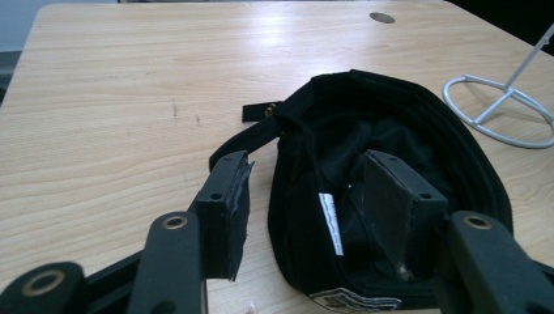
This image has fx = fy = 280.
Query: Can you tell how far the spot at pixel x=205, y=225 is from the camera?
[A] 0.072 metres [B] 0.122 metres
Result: A
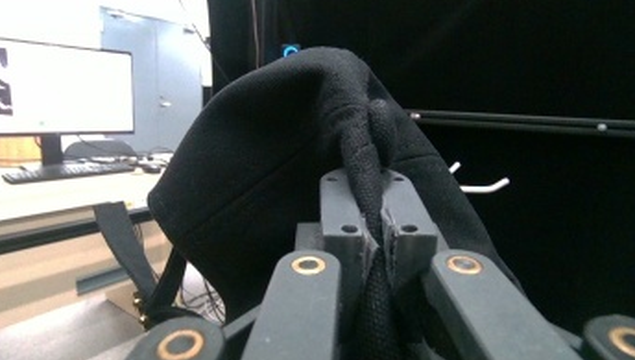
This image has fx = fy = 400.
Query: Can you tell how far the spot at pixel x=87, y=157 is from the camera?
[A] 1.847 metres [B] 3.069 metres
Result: A
